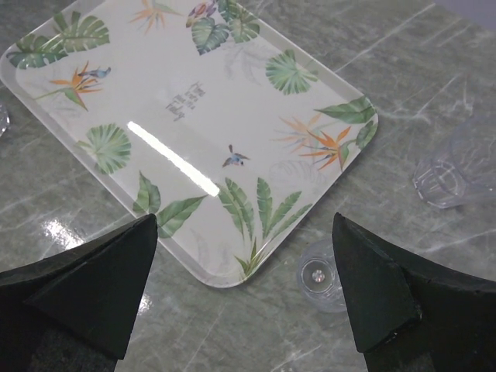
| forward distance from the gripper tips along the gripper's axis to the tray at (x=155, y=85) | 28.0 centimetres. |
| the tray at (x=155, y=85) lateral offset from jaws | Left 12.9 centimetres. |
